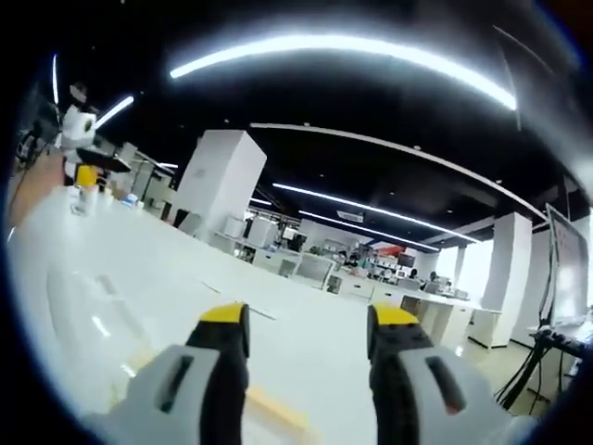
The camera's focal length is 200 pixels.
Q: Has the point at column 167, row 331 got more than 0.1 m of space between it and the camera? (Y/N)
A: Y.
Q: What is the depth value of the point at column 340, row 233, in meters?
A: I'd estimate 4.833 m.
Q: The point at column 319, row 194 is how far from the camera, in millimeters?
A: 4870 mm from the camera.
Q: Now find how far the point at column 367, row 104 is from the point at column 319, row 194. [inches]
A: Just about 115.4 in.
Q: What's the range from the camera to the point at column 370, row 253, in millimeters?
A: Estimated at 4596 mm.
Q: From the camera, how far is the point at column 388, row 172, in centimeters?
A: That's 331.7 cm.
